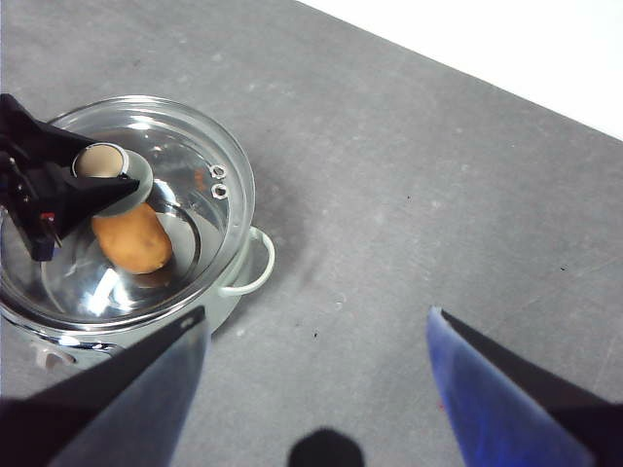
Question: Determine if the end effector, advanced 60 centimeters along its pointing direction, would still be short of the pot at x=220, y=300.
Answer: No

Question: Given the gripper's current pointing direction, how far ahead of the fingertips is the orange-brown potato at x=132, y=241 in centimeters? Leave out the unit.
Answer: 27.5

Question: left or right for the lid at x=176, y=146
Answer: left

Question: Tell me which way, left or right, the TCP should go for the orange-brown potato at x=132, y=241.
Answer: left

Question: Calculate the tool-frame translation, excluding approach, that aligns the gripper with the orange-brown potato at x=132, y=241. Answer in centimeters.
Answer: left: 17.8, then down: 8.9

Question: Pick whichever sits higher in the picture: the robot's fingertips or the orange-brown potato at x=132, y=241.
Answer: The orange-brown potato at x=132, y=241

